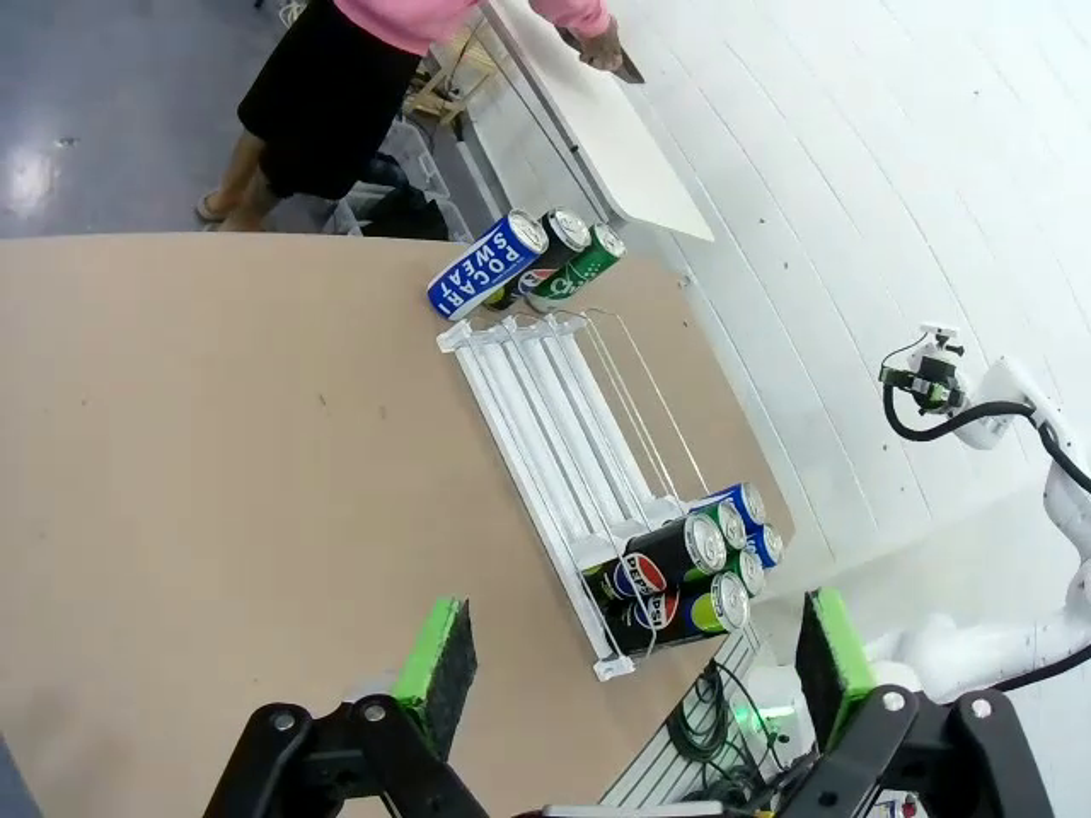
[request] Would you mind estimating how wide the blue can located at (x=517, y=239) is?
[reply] About 1.9 in
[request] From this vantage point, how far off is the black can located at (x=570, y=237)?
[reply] About 24.4 in
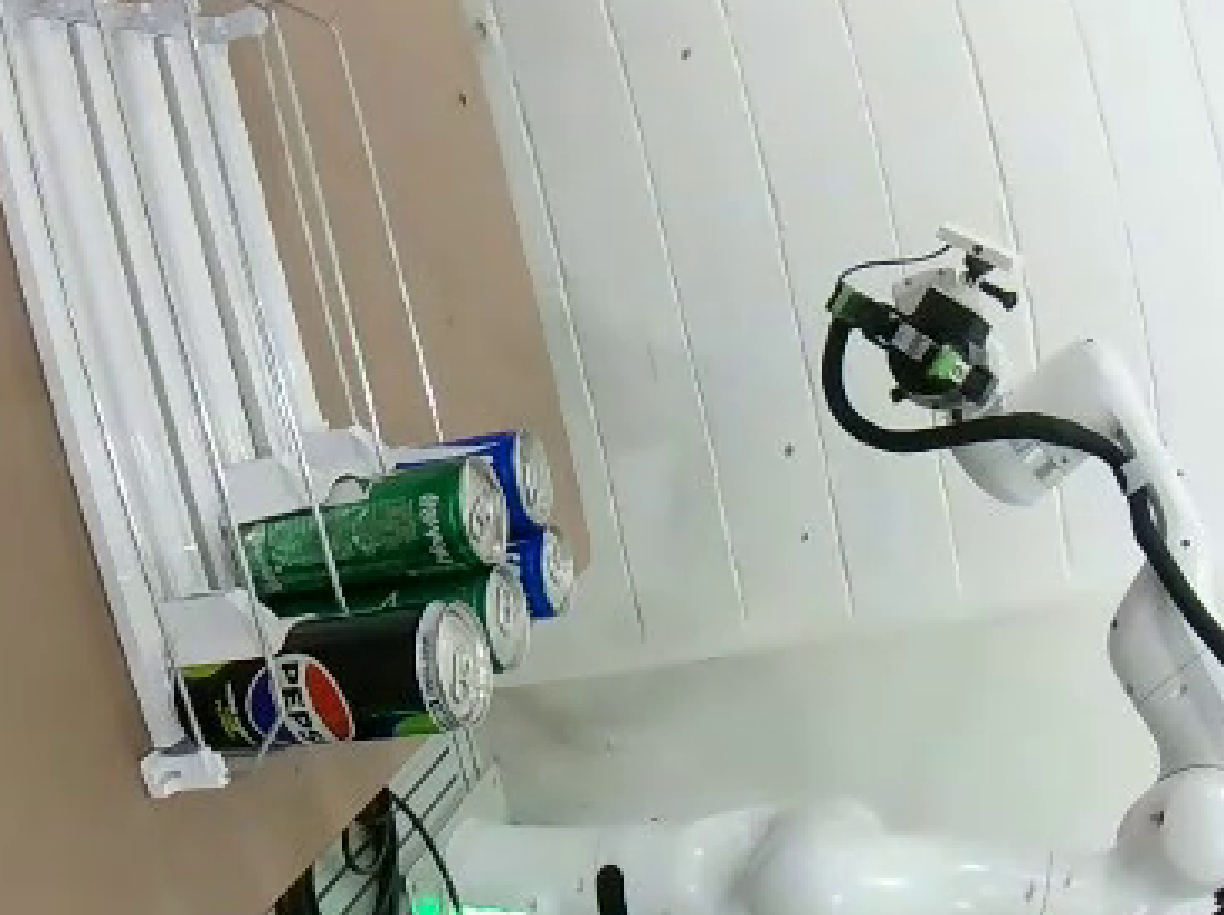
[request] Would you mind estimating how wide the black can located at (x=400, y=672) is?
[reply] About 2.0 in
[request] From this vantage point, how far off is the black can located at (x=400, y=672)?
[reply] About 19.1 in
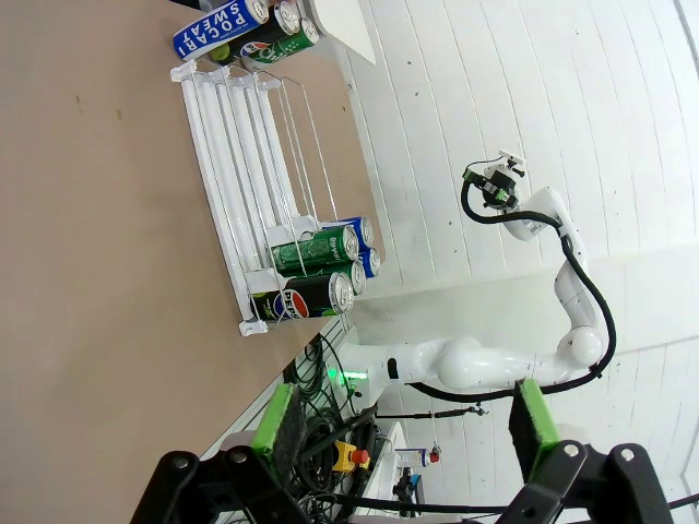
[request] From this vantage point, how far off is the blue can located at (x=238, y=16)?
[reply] About 16.1 in
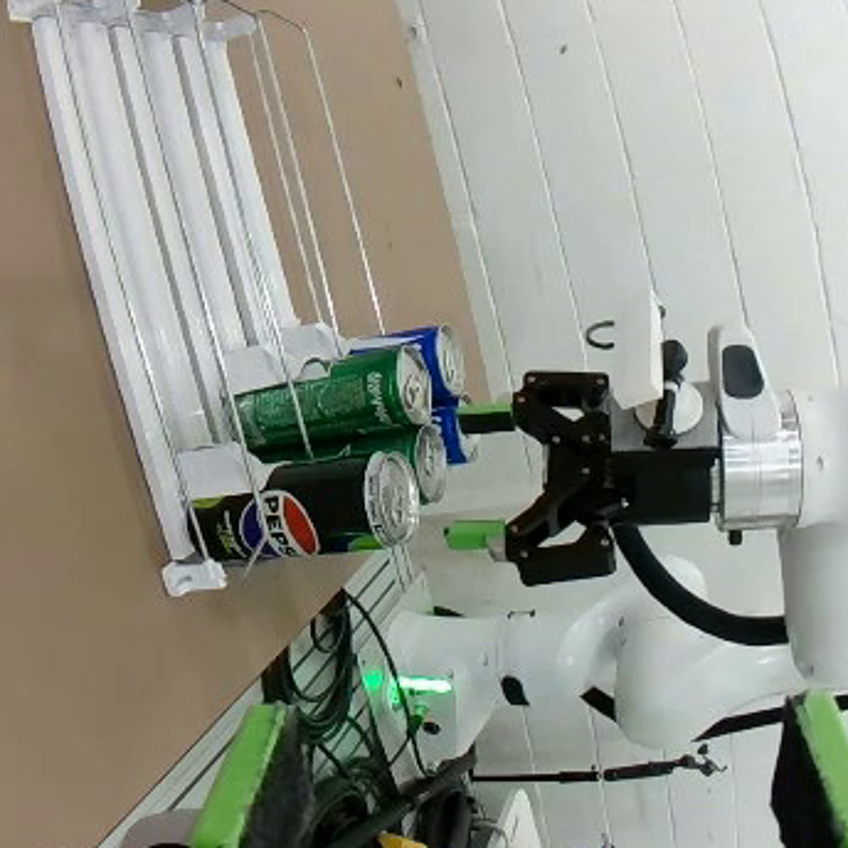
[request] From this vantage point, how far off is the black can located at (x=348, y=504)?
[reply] About 19.2 in
